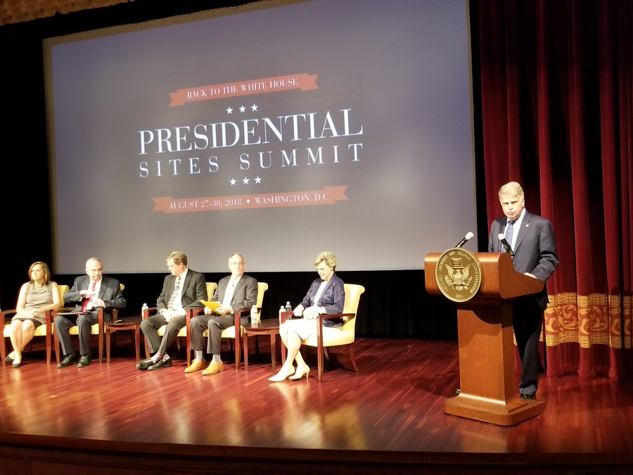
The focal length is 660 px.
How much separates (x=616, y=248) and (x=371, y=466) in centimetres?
277

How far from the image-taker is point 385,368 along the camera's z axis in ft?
17.3

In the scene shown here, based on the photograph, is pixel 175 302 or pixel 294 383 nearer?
pixel 294 383

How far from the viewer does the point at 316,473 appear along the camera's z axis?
10.3 ft

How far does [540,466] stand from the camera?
298cm

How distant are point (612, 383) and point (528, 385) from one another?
3.82 ft

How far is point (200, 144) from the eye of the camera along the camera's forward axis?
6.88 metres

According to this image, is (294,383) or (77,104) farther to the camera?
(77,104)

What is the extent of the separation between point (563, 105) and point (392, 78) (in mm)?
1694

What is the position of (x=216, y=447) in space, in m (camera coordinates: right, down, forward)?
(-0.50, 1.05, 3.29)

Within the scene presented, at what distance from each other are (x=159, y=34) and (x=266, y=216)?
7.57 feet

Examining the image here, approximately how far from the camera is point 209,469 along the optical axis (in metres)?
3.25

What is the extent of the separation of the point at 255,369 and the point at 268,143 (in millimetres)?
2358

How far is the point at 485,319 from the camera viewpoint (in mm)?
3583

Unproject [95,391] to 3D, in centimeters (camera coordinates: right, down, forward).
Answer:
(-160, 112, 477)

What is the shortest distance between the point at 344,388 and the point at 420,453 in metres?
1.54

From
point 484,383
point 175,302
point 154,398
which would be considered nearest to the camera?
point 484,383

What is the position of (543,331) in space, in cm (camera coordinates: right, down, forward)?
(173, 72, 501)

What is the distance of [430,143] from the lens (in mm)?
6073

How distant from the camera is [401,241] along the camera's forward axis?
6218mm

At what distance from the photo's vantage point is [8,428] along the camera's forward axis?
3.81m

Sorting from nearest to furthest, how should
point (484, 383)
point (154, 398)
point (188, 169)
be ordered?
1. point (484, 383)
2. point (154, 398)
3. point (188, 169)
